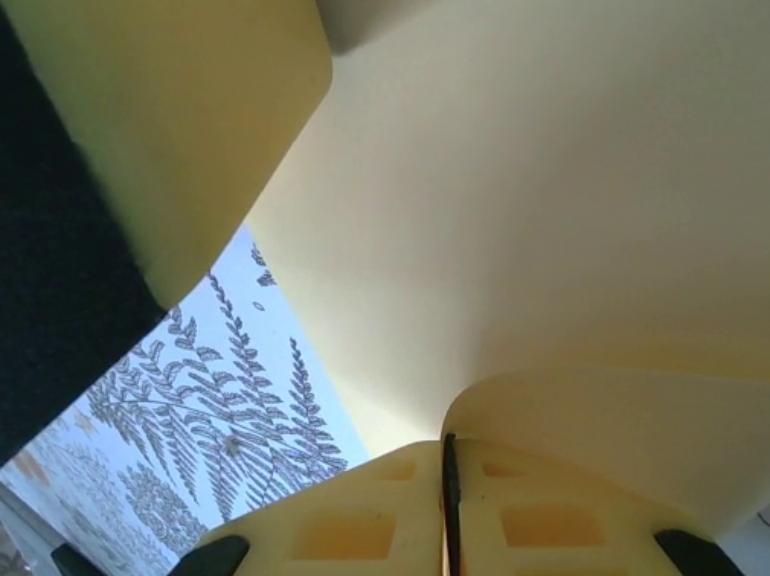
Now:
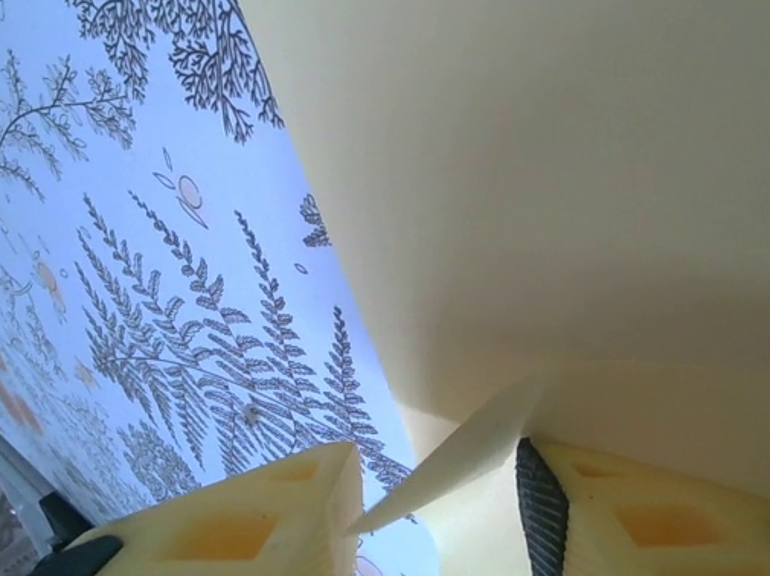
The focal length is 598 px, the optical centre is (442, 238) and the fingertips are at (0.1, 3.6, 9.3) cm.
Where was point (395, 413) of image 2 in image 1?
[354, 432]
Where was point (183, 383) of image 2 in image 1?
[172, 421]
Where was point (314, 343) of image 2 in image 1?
[278, 373]
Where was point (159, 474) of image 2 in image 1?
[159, 513]
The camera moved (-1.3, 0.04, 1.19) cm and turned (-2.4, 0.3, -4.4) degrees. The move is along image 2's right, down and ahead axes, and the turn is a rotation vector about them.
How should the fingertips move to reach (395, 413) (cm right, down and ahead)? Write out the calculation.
In image 1: (354, 432)
Lens distortion: small
With the camera's turn undone = (354, 432) rotated by (2.4, -0.3, 4.4) degrees = (338, 398)
Disparity in x = 338 − 395 = -57 px
Pixels from centre = 338 − 442 = -104 px
Depth = (focal length × move right − pixels from centre × move ahead) / disparity = (598 × (-1.3) − (-104) × 1.19) / (-57) = (-777.4 − (-123.76)) / (-57) = -653.64 / (-57) = 11.5 cm
Right of the camera = (x − centre x) × depth / focal length = (395 − 442) × 11.5 / 598 = -0.9 cm
Down from the camera = (y − centre y) × depth / focal length = (413 − 238) × 11.5 / 598 = 3.4 cm
From the fingertips = (right, down, depth) − fingertips = (-0.9, 3.4, 11.5) − (0.1, 3.6, 9.3) = (-1.0, -0.2, 2.2) cm
Between the fingers? no
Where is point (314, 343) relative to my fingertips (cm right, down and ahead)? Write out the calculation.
In image 1: (278, 373)
Lens distortion: small
With the camera's turn undone = (278, 373) rotated by (2.4, -0.3, 4.4) degrees = (267, 334)
Disparity in x = 267 − 314 = -47 px
Pixels from centre = 267 − 442 = -175 px
Depth = (focal length × move right − pixels from centre × move ahead) / disparity = (598 × (-1.3) − (-175) × 1.19) / (-47) = (-777.4 − (-208.25)) / (-47) = -569.15 / (-47) = 12.1 cm
Right of the camera = (x − centre x) × depth / focal length = (314 − 442) × 12.1 / 598 = -2.6 cm
Down from the camera = (y − centre y) × depth / focal length = (343 − 238) × 12.1 / 598 = 2.1 cm
From the fingertips = (right, down, depth) − fingertips = (-2.6, 2.1, 12.1) − (0.1, 3.6, 9.3) = (-2.7, -1.5, 2.8) cm
Between the fingers? no
